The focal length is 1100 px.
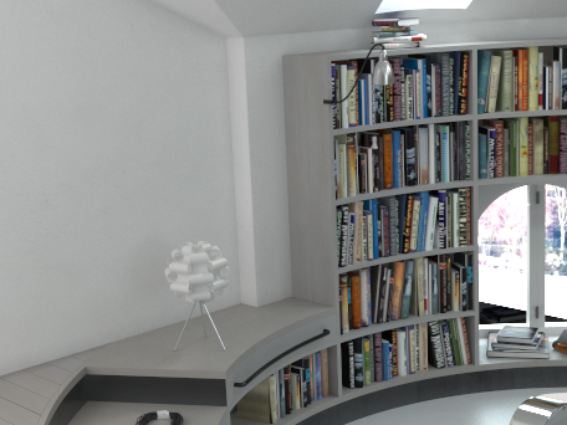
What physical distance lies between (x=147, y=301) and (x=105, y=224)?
1.65ft

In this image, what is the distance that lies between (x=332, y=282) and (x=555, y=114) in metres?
1.61

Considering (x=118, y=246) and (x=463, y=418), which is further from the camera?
(x=463, y=418)

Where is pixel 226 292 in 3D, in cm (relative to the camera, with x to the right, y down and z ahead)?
(-31, 44, 609)

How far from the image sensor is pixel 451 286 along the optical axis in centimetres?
649

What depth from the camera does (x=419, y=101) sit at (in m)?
6.16

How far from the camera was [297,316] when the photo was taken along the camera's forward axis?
5887 mm

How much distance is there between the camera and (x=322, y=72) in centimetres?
580

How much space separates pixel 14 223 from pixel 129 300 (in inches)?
31.8

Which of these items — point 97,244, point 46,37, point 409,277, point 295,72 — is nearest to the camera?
point 46,37

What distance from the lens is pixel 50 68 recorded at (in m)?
5.14

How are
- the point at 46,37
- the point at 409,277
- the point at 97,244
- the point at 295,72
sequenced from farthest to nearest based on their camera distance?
1. the point at 409,277
2. the point at 295,72
3. the point at 97,244
4. the point at 46,37

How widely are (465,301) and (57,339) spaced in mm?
2443

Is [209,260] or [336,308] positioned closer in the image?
[209,260]

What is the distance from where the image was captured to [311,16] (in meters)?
5.93

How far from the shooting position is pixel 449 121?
20.4 ft

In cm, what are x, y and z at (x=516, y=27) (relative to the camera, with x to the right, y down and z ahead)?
(137, -109, 654)

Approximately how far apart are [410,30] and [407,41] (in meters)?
0.13

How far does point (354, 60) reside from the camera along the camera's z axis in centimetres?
612

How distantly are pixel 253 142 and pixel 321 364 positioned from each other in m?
1.29

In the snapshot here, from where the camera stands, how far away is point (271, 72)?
597cm

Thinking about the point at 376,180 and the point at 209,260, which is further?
the point at 376,180

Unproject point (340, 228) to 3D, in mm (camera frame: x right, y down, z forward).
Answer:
(306, 85, 5992)
